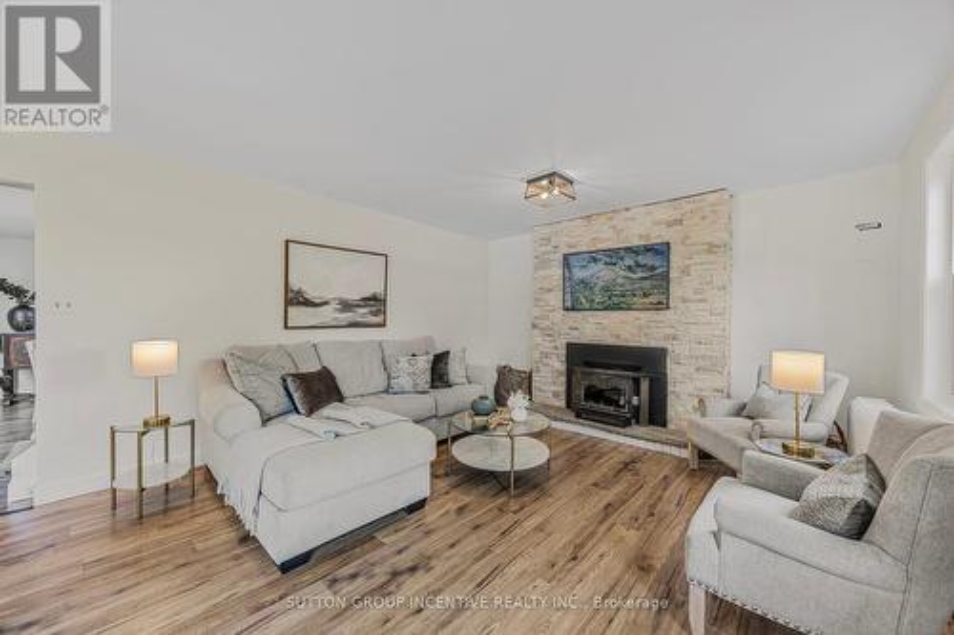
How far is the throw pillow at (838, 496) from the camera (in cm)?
128.5
